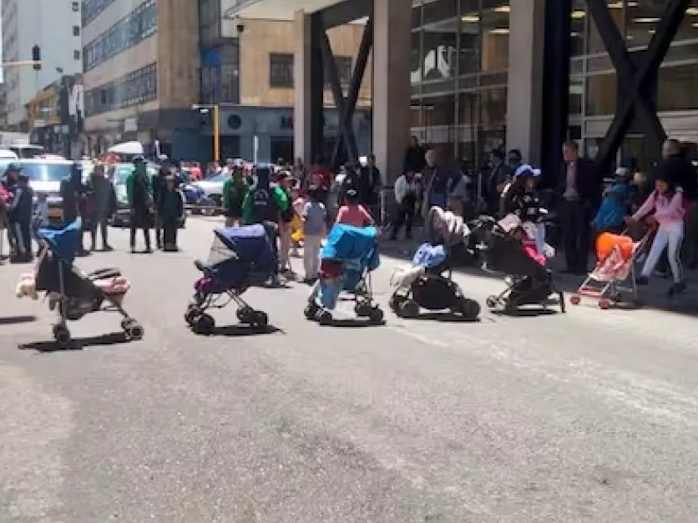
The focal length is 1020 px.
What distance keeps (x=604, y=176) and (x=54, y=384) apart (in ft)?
47.5

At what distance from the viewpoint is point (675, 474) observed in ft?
19.4

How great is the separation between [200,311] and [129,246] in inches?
445

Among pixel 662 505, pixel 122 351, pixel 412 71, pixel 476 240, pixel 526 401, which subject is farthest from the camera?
pixel 412 71

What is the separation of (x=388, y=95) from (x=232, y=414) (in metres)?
21.6

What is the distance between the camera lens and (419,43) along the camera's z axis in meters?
33.7

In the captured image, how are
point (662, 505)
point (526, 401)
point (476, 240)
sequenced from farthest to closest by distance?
point (476, 240), point (526, 401), point (662, 505)

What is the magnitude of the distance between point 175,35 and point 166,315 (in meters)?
48.6

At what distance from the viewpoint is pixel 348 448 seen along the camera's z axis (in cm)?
640

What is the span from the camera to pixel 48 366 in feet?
30.3

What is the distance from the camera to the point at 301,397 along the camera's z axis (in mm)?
7775

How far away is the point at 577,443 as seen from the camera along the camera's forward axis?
6.53m

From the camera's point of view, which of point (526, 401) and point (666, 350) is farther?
point (666, 350)

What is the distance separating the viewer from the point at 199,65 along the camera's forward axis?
191 feet

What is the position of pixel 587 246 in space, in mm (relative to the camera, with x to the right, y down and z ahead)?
(3795, -241, 16419)

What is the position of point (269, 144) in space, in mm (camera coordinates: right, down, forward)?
(-4321, -6330, 55234)

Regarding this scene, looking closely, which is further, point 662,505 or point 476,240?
point 476,240

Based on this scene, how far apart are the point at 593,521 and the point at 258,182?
11356 mm

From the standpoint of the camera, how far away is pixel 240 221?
1762cm

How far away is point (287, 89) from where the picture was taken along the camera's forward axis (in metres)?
56.2

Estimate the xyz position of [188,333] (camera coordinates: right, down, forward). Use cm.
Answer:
(-171, 76, 1083)

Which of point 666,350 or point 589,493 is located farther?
point 666,350

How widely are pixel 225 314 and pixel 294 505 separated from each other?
690 centimetres
